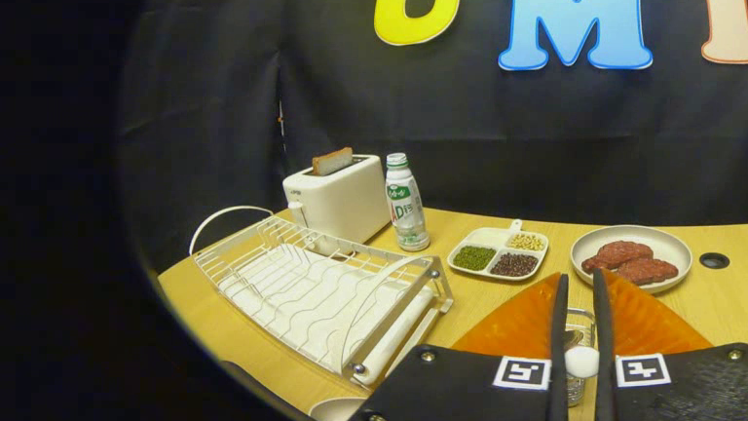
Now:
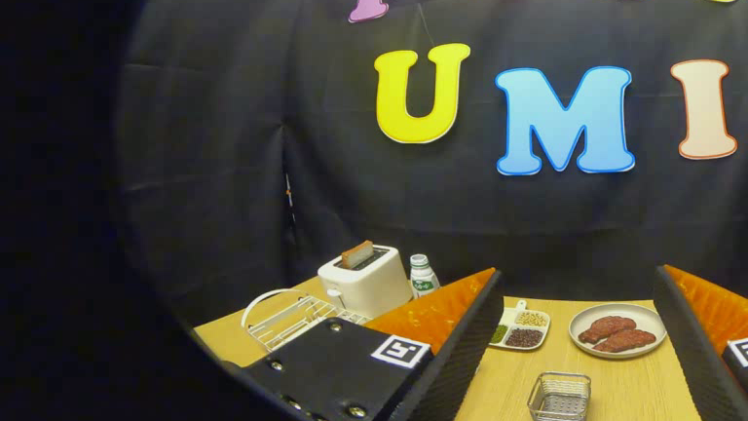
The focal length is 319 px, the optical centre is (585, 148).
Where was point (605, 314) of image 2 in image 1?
[616, 238]
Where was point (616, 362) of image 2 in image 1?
hidden
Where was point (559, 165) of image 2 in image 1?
[568, 58]
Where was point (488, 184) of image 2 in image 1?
[488, 83]
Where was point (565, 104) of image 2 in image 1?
out of view
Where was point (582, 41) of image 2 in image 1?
out of view
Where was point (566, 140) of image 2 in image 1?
[576, 32]
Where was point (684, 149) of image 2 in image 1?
[706, 51]
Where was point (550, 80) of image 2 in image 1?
out of view
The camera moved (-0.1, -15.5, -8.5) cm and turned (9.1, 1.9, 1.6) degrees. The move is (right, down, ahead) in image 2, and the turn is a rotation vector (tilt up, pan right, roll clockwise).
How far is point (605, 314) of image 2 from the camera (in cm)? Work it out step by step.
Match in image 1: (616, 238)
Lens distortion: too large to triangulate
Estimated depth ≈ 62.7 cm
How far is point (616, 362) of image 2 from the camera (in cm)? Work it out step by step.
Match in image 1: hidden, so can't triangulate
Estimated depth ≈ 46.4 cm
